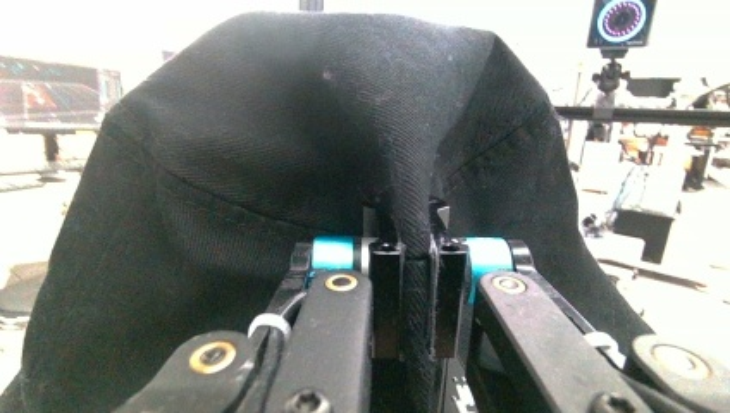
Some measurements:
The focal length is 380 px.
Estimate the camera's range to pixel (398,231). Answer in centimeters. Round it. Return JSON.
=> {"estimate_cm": 9}
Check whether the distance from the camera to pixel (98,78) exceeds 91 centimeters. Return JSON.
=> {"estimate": true}
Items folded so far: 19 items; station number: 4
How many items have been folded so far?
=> 19 items
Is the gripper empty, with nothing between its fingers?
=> No, it isn't empty.
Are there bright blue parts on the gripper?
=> Yes, there are bright blue parts on the gripper.
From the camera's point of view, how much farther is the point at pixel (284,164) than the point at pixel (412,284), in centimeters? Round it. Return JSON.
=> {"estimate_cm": 3}
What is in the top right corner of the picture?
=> It is a dark, mounted device with a glowing purple ring on its face.
